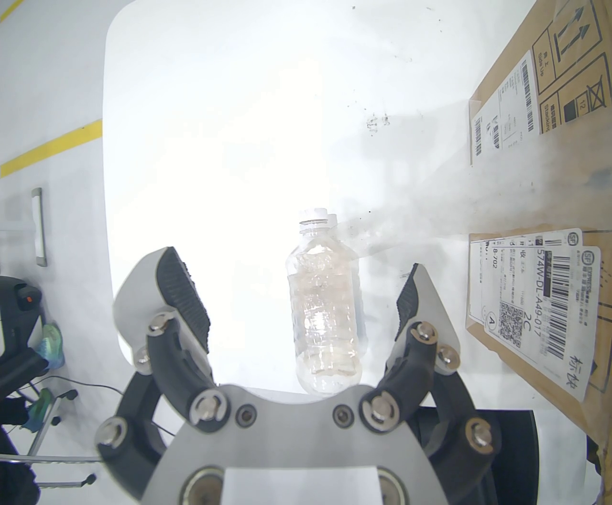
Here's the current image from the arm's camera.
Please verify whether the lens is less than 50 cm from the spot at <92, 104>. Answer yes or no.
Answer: No
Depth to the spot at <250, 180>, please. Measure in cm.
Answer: 28.1 cm
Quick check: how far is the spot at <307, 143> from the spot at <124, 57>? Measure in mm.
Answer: 332 mm
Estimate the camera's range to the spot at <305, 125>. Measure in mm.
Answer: 260 mm
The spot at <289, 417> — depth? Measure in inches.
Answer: 2.2 in
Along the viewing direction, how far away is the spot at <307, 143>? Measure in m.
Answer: 0.261 m
